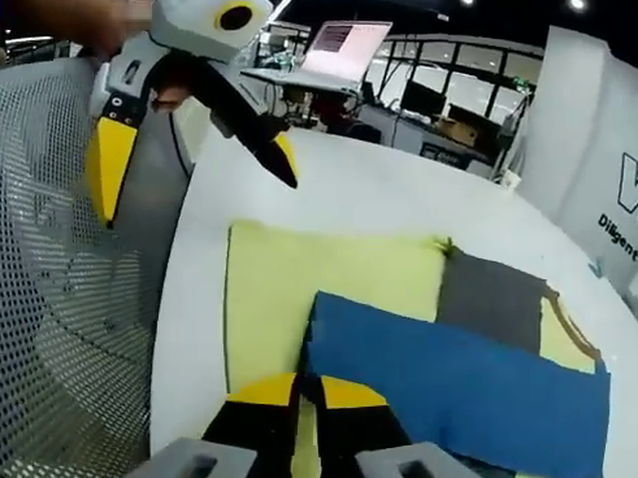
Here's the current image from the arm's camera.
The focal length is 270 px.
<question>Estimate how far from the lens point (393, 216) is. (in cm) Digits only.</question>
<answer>35.0</answer>
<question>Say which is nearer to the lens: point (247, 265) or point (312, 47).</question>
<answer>point (247, 265)</answer>
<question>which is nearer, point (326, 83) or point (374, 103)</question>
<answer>point (326, 83)</answer>
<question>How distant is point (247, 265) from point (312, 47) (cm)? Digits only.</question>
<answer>95.4</answer>
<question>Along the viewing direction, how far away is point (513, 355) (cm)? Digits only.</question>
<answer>18.3</answer>
